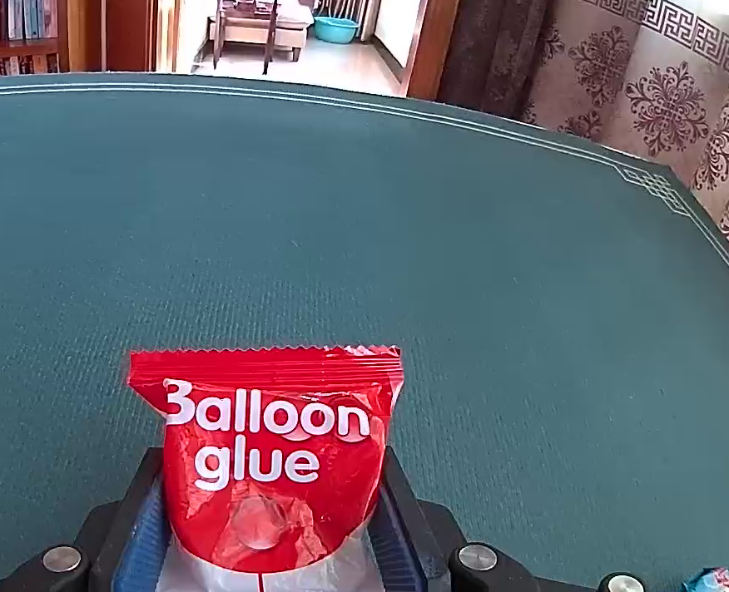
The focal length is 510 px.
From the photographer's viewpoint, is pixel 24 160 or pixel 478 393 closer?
pixel 478 393

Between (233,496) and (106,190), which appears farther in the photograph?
(106,190)

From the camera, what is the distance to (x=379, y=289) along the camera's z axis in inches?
9.15

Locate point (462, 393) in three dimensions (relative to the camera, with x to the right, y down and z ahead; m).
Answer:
(0.040, 0.038, 0.199)

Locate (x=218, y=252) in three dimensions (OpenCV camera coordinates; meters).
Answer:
(-0.066, -0.020, 0.225)

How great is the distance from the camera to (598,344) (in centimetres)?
24.4

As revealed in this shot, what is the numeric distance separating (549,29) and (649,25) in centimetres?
24.7

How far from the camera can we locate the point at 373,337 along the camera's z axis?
0.210 metres

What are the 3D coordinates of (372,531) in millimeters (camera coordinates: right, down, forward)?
(3, 50, 102)

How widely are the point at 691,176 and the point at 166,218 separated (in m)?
0.672

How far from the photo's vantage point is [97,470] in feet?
0.453

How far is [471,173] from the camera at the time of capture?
1.123 ft

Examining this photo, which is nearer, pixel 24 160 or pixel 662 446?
pixel 662 446

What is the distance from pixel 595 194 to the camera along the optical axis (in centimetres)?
37.9

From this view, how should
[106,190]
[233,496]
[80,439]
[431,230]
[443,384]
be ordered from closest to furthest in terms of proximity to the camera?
[233,496], [80,439], [443,384], [106,190], [431,230]

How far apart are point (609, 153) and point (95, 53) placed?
1.238m

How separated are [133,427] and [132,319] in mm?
50

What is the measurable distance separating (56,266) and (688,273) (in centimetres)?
40.8

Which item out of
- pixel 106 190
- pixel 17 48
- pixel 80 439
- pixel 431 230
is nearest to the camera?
pixel 80 439

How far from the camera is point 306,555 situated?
3.74 inches

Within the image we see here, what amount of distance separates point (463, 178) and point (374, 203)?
83mm

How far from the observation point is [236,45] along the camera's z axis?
9.914 feet

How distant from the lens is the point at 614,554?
0.524 ft
